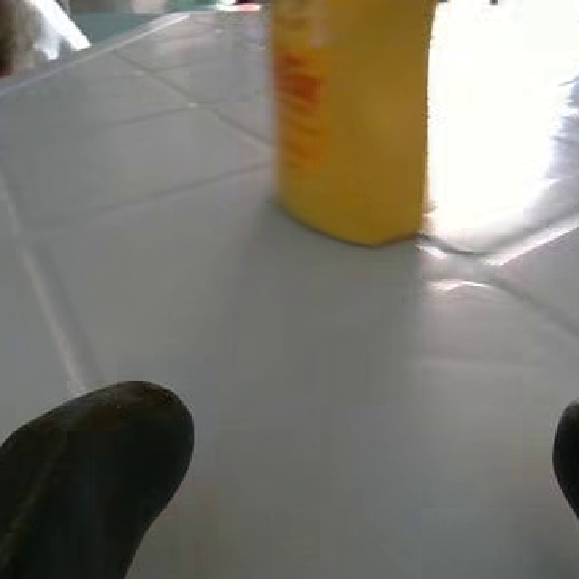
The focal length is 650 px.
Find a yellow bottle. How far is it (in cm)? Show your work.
Pixel: (352, 110)
Endpoints: (276, 122), (427, 122)
Span in pixels = 427 − 276 = 151 px
Real span ≈ 4.5 cm
Distance from the camera = focal length × real span ÷ span in pixels = 650 × 4.5 ÷ 151 = 19.4 cm
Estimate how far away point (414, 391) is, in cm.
14.8
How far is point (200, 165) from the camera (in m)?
0.265
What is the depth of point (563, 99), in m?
0.336
